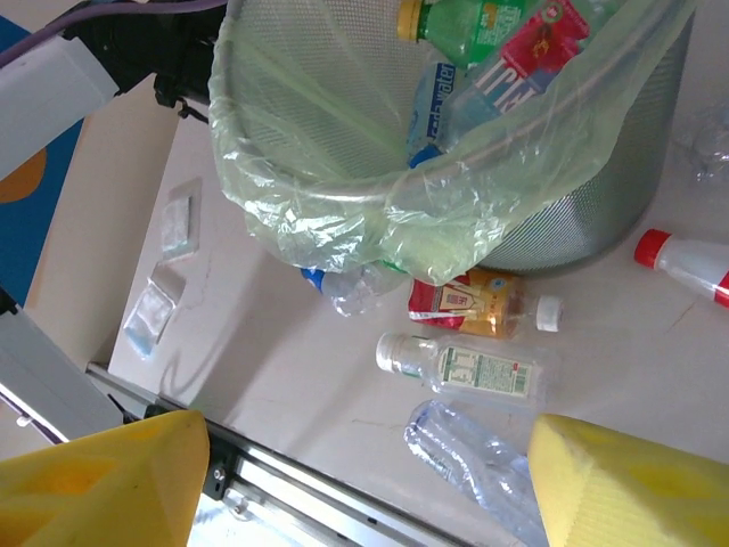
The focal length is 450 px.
Q: Judge whether the yellow cap near <408, 19> lies more than 22cm away from the camera. Yes or no?
A: Yes
Q: Check the photo: how much farther is the red-capped bottle near <684, 260> than the red-labelled bottle near <547, 34> (centimetres)?
A: 5.8cm
Q: What depth would a depth sensor at the camera report for the bin near <592, 218> (centimetres)?
A: 29.4cm
Q: What distance separates the spot at pixel <235, 343> from the camera (centimetres)?
A: 61.4cm
Q: Need depth of the white-and-green label near <467, 367> from the camera. Report lengths in centimetres.
A: 37.6cm
Q: Distance of the orange-and-red-labelled bottle near <473, 305> from camera < 70cm? Yes or no?
A: Yes
